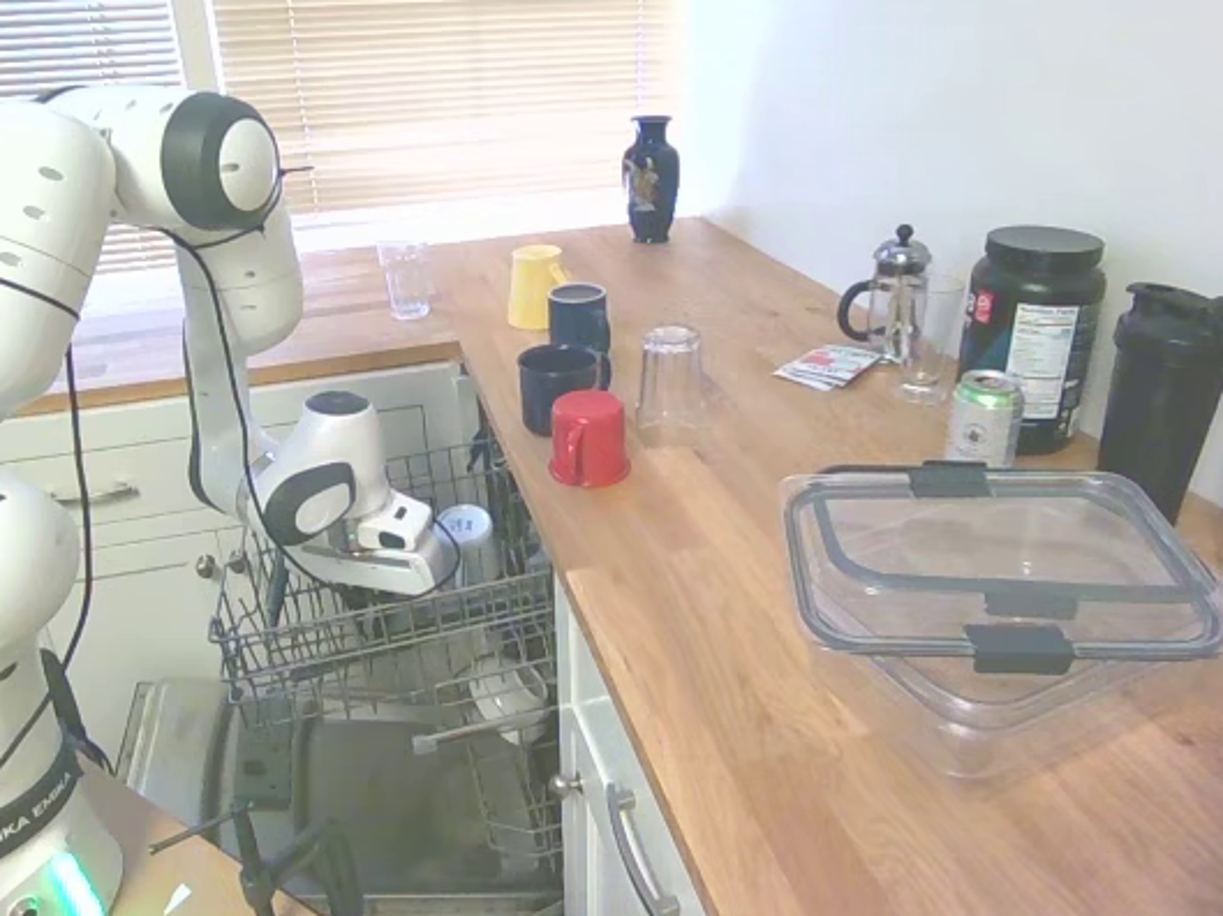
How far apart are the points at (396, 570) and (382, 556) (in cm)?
2.3
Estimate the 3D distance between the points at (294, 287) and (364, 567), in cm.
40.3
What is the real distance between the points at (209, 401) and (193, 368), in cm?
4.0
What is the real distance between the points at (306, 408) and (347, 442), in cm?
6.0
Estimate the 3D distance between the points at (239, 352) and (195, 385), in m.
0.10
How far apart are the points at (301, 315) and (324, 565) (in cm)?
38.6
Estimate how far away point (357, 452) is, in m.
0.98
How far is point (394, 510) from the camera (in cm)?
104.8
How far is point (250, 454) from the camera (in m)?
0.95
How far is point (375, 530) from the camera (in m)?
1.02
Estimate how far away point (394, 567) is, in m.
1.06
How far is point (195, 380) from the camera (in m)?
0.91
